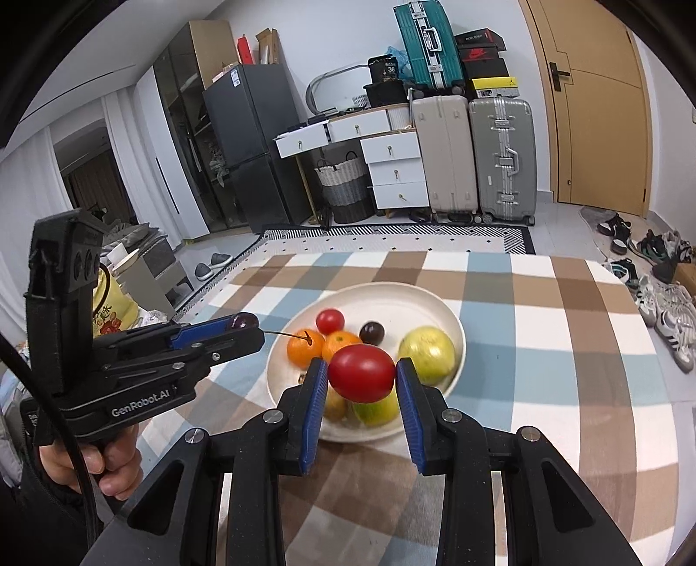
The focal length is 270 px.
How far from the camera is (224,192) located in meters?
2.289

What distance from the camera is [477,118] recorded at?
107.4 centimetres

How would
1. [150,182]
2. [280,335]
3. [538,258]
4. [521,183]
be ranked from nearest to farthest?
[280,335], [538,258], [521,183], [150,182]

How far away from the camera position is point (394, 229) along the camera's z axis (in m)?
1.666

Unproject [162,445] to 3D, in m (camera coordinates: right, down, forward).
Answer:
(-0.241, 0.174, 0.220)

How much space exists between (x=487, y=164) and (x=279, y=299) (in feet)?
4.566

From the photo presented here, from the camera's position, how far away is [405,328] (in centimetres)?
28.6

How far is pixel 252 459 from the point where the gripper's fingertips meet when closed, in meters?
0.079

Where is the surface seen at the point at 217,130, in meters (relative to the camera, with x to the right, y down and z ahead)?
(-1.232, -1.463, 1.696)

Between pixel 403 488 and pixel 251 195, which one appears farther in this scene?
pixel 251 195

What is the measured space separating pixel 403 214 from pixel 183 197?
259.9 cm

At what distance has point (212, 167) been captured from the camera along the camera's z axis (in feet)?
6.886

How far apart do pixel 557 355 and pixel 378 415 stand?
0.185m

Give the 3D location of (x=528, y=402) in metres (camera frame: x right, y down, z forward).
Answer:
(0.143, 0.087, 0.184)

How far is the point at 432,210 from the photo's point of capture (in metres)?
1.583

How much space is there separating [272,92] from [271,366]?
2.234 metres

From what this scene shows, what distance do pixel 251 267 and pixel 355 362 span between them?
492 millimetres

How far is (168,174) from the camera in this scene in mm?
2310

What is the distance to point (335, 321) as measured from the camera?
0.952ft

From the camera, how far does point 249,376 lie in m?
0.289

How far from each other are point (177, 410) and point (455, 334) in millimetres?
344

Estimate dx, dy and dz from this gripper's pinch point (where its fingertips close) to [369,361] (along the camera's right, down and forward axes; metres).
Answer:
(0.003, -0.010, -0.011)

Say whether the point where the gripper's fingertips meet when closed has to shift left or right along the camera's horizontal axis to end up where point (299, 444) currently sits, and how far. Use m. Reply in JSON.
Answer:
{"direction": "left", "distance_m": 0.019}

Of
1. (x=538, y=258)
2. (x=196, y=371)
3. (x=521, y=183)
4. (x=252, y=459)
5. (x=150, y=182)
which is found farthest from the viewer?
(x=150, y=182)

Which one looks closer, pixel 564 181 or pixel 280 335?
pixel 280 335

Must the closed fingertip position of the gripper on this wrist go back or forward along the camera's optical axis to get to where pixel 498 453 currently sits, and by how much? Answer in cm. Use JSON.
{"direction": "back", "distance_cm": 6.8}

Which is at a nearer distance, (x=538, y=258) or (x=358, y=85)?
(x=538, y=258)
